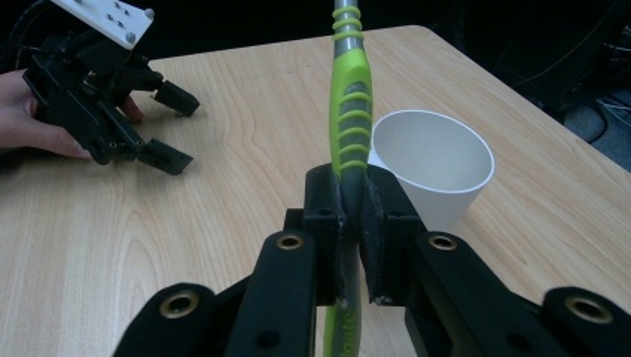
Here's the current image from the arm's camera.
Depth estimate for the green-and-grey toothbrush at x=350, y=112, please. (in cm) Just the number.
7.9
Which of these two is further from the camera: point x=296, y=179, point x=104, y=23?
point x=296, y=179
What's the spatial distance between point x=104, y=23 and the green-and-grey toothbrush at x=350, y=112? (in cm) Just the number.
22.1
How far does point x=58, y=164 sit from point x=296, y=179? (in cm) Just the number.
22.2
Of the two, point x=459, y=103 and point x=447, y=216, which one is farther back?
point x=459, y=103
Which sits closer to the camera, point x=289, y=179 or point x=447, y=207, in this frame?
point x=447, y=207
